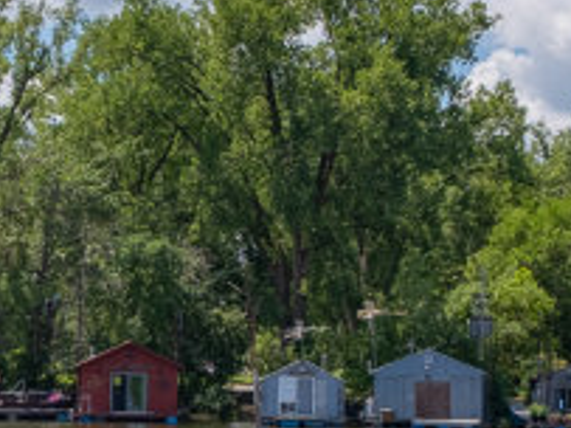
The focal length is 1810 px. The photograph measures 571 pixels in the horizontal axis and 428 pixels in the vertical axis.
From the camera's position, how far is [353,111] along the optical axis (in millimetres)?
81311

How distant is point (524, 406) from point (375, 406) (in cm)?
721

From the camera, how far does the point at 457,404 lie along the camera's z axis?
78355 millimetres

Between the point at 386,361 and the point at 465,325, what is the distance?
3.75 metres

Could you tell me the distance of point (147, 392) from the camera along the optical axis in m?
80.0

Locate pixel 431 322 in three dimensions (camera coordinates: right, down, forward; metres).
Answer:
(6.16, 4.66, 80.33)

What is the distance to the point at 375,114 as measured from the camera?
8097cm

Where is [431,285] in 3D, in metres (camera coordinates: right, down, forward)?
(6.28, 3.14, 81.85)

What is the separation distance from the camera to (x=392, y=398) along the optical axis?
259ft

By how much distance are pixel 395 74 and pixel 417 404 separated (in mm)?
14415

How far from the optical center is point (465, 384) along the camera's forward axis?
3079 inches

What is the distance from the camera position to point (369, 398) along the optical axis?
8036cm

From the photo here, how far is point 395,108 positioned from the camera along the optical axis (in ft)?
267

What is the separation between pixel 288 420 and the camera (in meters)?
78.4

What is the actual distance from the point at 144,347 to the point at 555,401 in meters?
17.7

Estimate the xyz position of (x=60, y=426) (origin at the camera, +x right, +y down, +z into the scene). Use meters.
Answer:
(-9.50, 9.05, 76.79)
